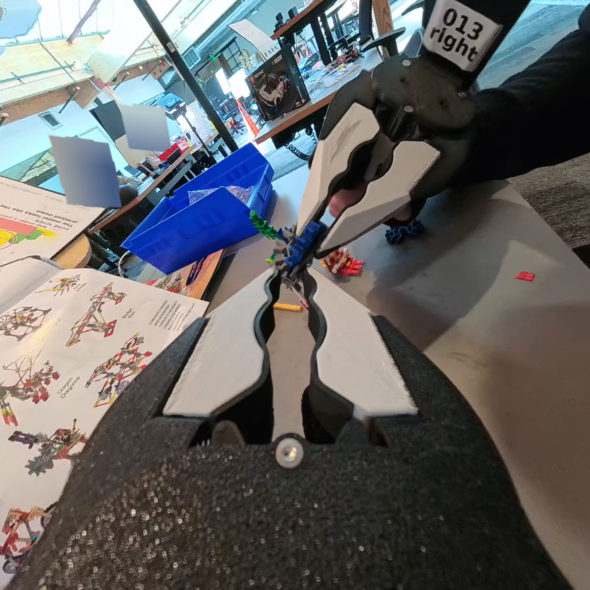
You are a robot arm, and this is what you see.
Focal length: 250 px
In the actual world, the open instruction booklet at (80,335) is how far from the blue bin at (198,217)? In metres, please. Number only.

0.307

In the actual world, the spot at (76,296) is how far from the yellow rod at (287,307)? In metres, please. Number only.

0.187

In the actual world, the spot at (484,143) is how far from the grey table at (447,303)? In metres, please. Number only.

0.150

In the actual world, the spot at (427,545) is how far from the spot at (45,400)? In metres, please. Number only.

0.210

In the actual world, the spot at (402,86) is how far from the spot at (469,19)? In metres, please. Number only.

0.041

